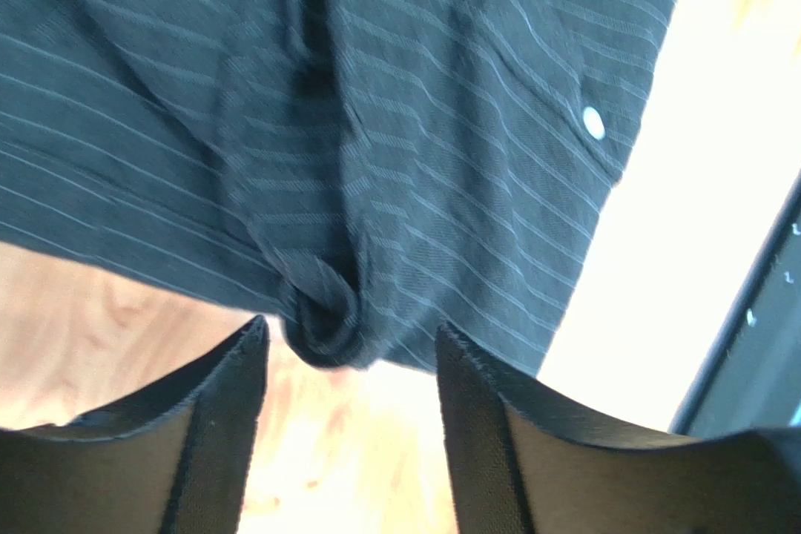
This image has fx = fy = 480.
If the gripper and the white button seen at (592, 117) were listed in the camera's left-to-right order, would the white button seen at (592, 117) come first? no
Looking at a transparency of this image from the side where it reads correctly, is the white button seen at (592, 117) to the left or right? right
